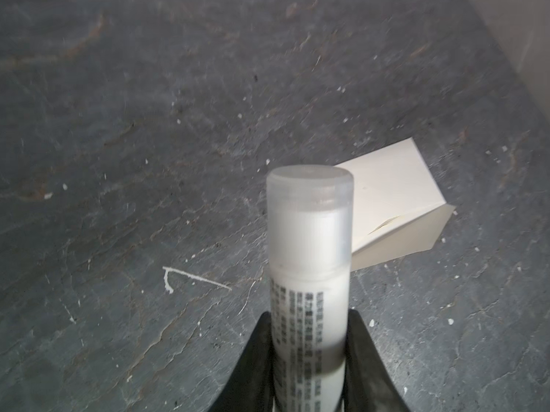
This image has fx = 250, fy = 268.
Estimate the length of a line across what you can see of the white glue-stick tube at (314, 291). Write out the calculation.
Physical span: about 2.2 cm
Edges: (271, 291), (348, 291)
Span in the image = 348 - 271 = 77 px
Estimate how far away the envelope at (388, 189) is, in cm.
33.3
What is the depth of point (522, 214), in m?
0.414
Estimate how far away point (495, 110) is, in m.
0.487
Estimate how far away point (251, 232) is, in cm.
27.8
